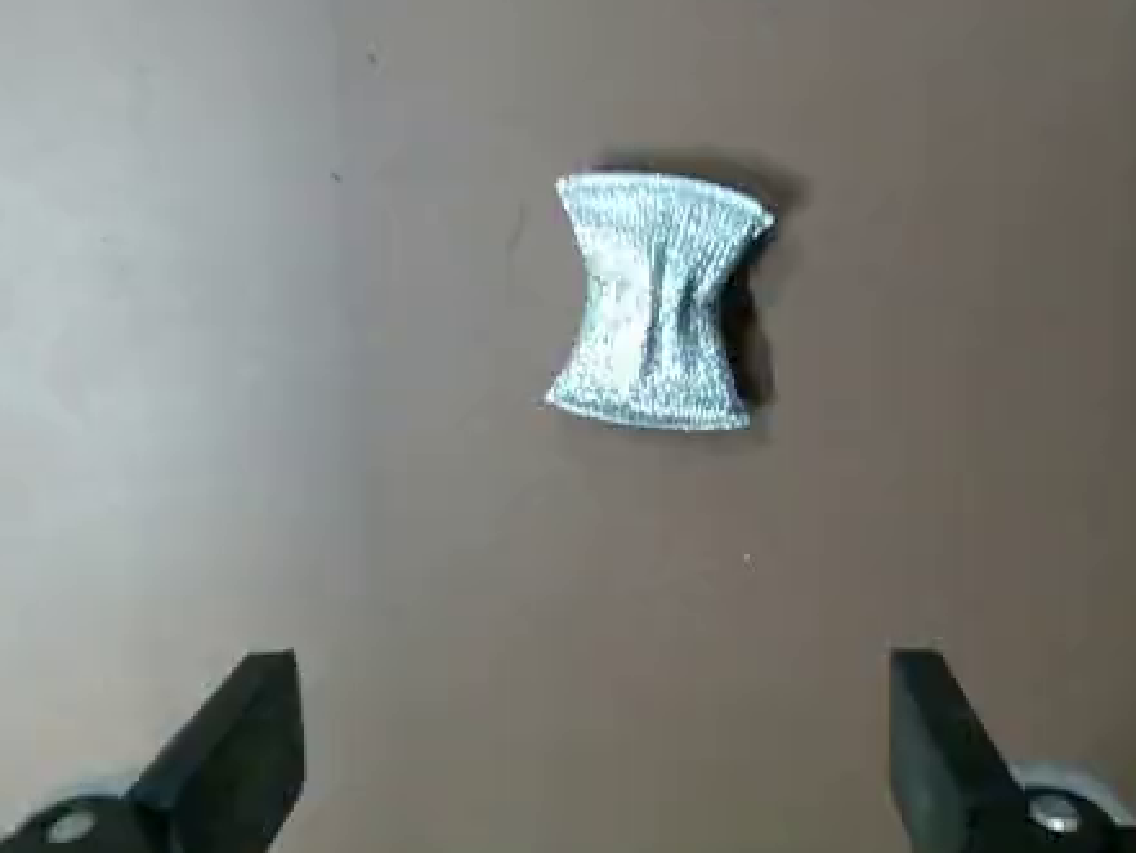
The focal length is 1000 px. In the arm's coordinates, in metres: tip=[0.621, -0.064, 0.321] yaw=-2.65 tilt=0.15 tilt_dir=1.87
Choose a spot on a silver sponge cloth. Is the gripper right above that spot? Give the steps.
Silver sponge cloth: at (658, 305)
Going straight down, the gripper lands at: (658, 261)
Error right in the picture ≈ -0.001 m
Error up in the picture ≈ -0.020 m
Picture right, in the arm's axes = (cos(yaw), sin(yaw)) = (cos(-2.65), sin(-2.65)) = (-0.882, -0.472)
Picture up, in the arm's axes = (-sin(yaw), cos(yaw)) = (0.472, -0.882)
Move = error right × picture right + error up × picture up = -0.001 × (-0.882, -0.472) + (-0.020) × (0.472, -0.882) = (-0.009, 0.018) m
New position = tip + move = (0.621, -0.064) + (-0.009, 0.018) = (0.612, -0.046) m
Distance to move = √((-0.009)² + 0.018²) = 0.02012 m
Lined up (within 0.02 m)? 0.02012 ≥ 0.02, so no
